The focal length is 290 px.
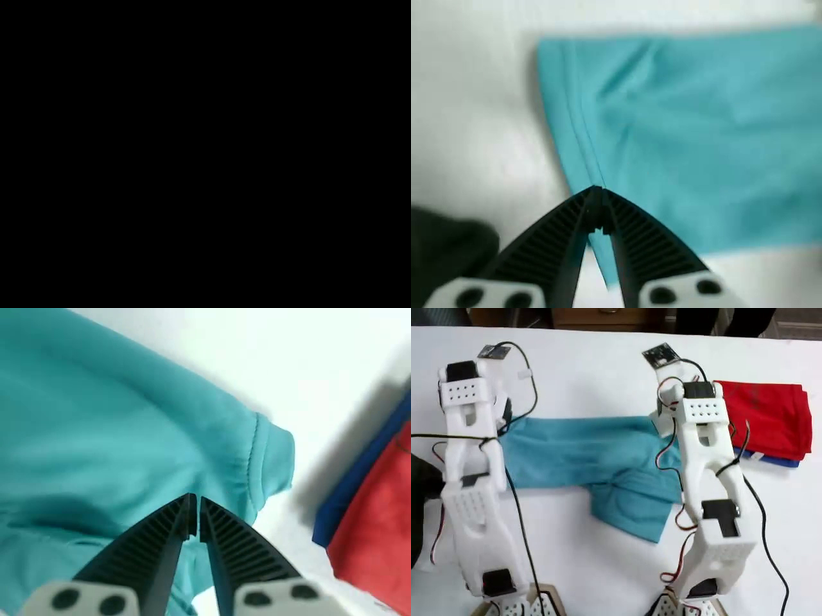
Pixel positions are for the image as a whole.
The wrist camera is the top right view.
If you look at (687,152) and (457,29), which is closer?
(457,29)

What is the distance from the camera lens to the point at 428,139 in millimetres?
175

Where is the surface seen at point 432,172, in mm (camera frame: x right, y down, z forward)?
(-111, 14, 185)

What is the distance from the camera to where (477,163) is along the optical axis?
18.7 centimetres

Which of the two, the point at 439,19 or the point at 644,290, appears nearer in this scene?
the point at 644,290

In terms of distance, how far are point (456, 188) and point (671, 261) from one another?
0.16 m

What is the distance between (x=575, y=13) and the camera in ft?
0.51

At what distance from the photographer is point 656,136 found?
0.20 meters

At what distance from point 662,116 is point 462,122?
0.12m

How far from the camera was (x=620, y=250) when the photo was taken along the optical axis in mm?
95

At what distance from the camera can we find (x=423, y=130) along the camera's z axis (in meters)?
0.17

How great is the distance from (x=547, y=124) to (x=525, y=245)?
0.10 meters

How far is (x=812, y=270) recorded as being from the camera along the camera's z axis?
222 millimetres

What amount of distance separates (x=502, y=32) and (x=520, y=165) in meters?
0.08

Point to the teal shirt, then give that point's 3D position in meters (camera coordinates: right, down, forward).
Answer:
(700,128), at (0.062, -0.015, 0.200)

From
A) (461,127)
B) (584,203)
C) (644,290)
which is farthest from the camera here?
(461,127)

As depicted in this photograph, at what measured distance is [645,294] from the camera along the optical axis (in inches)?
2.86

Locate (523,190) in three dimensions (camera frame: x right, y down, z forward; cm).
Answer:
(-5.9, 2.8, 20.0)
